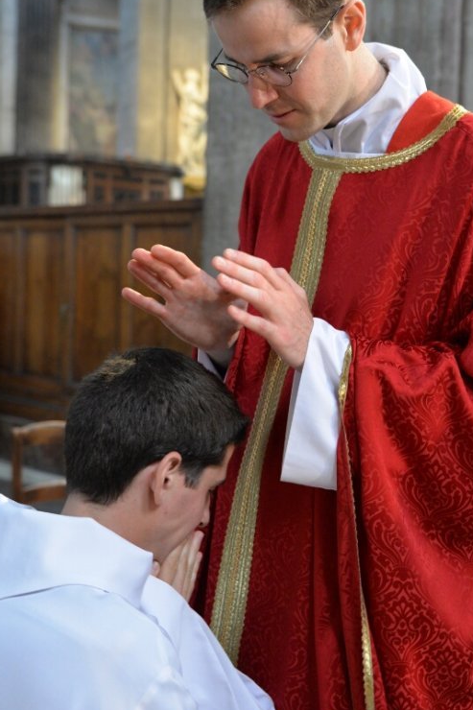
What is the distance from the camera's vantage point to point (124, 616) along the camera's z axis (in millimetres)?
1336

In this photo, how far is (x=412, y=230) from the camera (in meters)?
1.68

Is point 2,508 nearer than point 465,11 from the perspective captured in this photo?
Yes

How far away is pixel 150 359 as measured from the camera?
157 centimetres

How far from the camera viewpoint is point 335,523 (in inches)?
66.0

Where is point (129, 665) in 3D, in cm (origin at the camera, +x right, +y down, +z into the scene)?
(-13, 38, 129)

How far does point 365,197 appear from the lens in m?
1.75

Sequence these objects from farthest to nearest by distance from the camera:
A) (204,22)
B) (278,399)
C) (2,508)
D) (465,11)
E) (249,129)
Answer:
(204,22)
(249,129)
(465,11)
(278,399)
(2,508)

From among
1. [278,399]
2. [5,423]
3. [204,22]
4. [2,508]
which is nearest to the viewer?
[2,508]

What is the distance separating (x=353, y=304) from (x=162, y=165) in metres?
12.4

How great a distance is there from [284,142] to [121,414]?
704mm

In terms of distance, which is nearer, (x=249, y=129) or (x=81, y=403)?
(x=81, y=403)

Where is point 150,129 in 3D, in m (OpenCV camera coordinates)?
(-1.21, -3.17, 14.38)

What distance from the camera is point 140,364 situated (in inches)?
61.5

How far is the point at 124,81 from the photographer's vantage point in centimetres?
1462

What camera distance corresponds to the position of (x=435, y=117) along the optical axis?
67.7 inches

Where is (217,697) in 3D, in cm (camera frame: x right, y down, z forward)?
(-3, 53, 162)

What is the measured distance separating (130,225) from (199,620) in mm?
5711

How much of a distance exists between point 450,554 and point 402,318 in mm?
387

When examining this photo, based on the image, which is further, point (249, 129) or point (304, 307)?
point (249, 129)

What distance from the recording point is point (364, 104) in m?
1.75

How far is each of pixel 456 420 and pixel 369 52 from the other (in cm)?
68

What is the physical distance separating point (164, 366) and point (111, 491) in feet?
0.66
